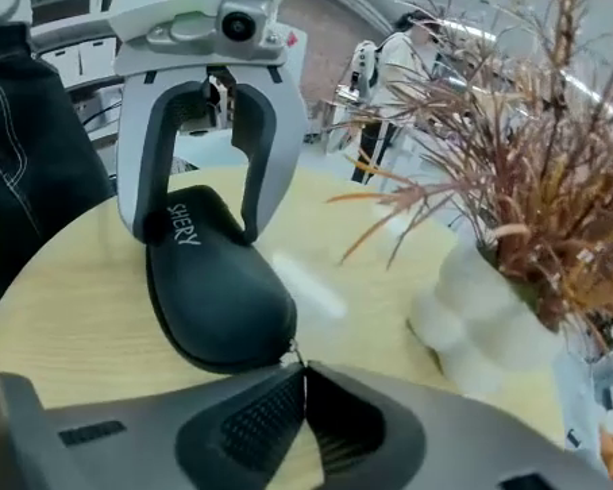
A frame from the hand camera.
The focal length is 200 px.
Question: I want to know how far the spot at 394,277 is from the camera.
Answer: It's 18.7 cm away.

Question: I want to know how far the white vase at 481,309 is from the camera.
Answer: It's 9.1 cm away.

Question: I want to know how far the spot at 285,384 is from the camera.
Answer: It's 6.8 cm away.

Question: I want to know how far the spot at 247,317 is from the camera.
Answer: It's 9.9 cm away.

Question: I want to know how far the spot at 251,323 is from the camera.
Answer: It's 9.9 cm away.

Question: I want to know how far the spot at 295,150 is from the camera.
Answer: It's 13.3 cm away.

